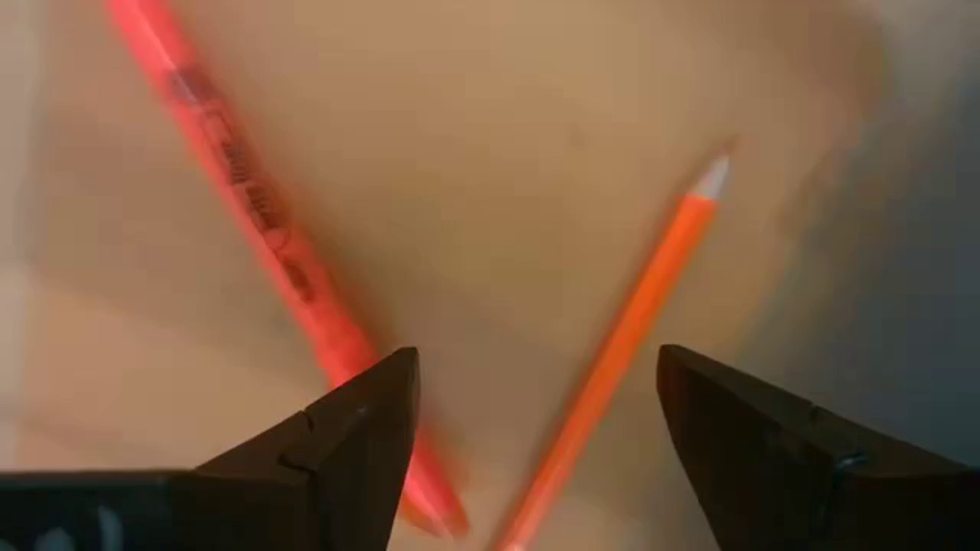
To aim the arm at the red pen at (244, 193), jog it six centimetres to the left and four centimetres up.
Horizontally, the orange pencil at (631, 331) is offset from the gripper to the right.
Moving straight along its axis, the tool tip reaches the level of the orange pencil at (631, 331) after two centimetres.
